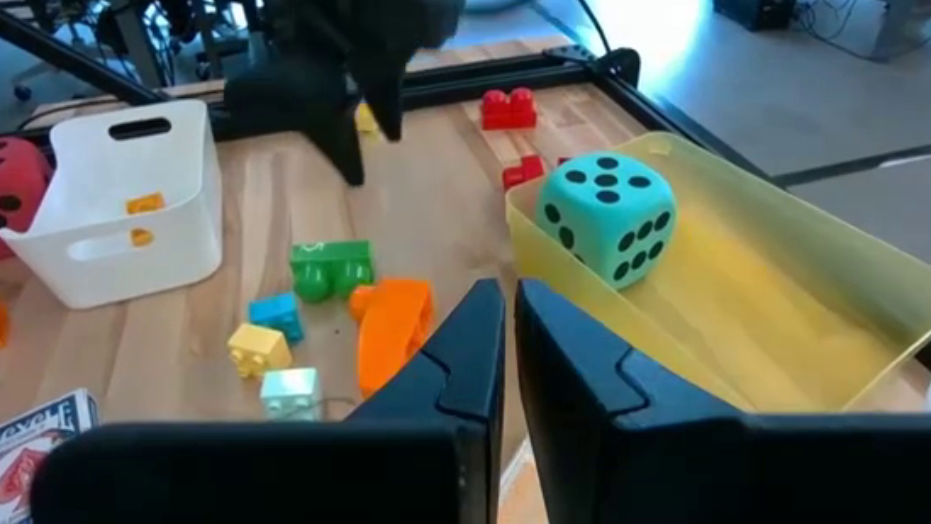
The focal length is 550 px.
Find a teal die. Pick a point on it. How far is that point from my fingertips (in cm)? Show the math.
Where the fingertips would meet: at (519, 309), depth ≈ 10.9 cm
Teal die: at (607, 217), depth ≈ 38.4 cm
Ahead = object depth − fingertip depth = 38.4 − 10.9 = 27.5 cm
Right of the fingertips ≈ 8.8 cm
Down from the fingertips ≈ -1.7 cm
Straight-line distance = √(ahead² + right² + down²) = √(27.5² + 8.8² + (-1.7)²) = 28.9 cm
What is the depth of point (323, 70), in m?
0.312
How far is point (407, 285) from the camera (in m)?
0.402
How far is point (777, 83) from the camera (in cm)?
267.2
